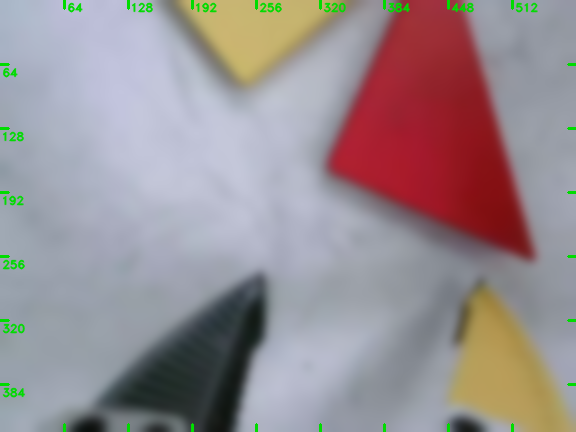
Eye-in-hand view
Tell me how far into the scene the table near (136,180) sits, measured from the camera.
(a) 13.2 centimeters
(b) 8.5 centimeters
(a) 13.2 centimeters
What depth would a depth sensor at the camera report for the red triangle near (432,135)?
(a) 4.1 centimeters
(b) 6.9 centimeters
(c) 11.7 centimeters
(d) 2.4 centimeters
(c) 11.7 centimeters
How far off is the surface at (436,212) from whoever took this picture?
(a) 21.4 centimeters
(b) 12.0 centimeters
(b) 12.0 centimeters
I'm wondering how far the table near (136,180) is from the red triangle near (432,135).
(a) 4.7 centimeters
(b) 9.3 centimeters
(b) 9.3 centimeters
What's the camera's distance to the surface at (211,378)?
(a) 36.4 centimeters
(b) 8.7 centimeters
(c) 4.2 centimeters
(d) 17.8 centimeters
(b) 8.7 centimeters
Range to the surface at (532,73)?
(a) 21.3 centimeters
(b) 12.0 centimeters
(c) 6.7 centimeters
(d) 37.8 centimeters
(b) 12.0 centimeters
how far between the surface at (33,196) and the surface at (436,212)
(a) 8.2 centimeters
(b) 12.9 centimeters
(b) 12.9 centimeters
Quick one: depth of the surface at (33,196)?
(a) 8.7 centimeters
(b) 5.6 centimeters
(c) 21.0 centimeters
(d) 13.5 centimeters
(d) 13.5 centimeters
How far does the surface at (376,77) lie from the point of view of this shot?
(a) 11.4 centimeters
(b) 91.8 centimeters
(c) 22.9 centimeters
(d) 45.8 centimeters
(a) 11.4 centimeters
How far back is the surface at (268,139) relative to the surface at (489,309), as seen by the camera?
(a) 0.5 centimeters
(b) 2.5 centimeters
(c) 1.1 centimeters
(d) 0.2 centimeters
(b) 2.5 centimeters
